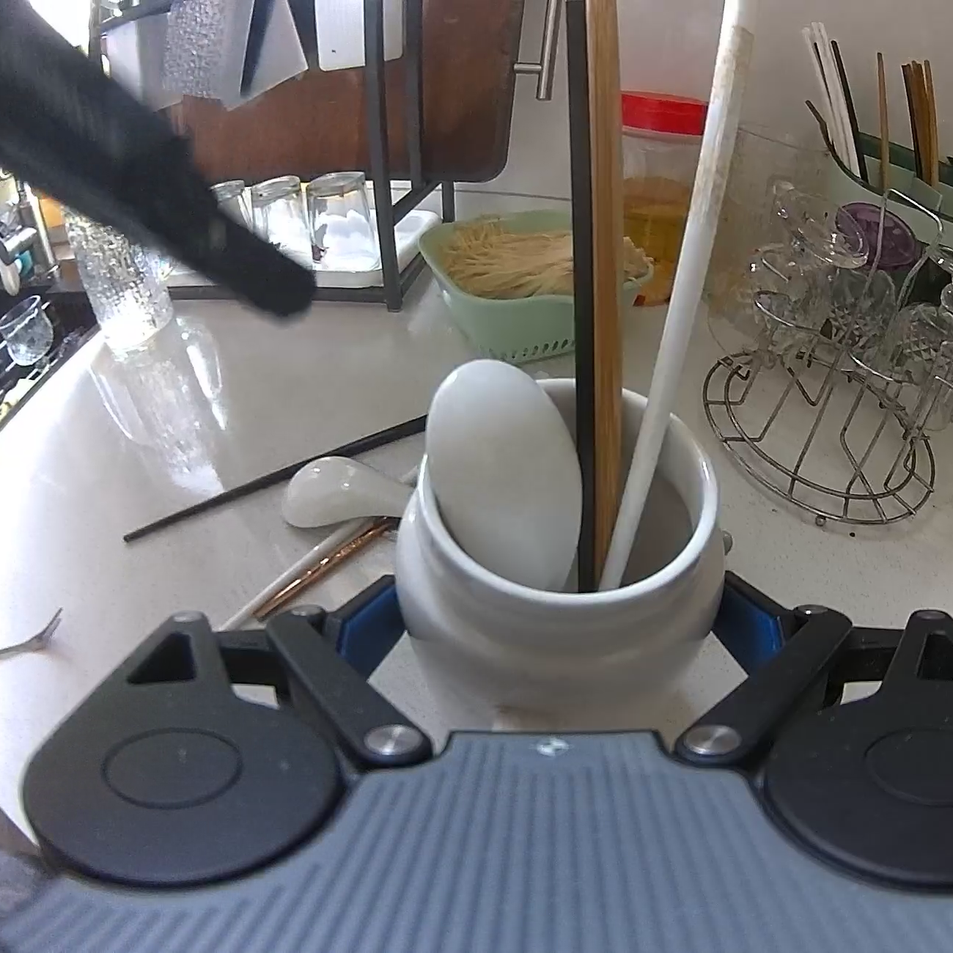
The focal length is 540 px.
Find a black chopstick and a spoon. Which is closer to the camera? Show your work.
Black chopstick: at (409, 428), depth ≈ 30.6 cm
Spoon: at (503, 461), depth ≈ 10.9 cm
Compare the depths: 10.9 < 30.6
Closer to the camera: spoon
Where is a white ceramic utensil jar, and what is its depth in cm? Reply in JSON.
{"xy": [491, 640], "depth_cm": 9.4}
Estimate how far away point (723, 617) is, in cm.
11.2
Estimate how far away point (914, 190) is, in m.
0.330
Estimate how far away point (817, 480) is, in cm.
29.7
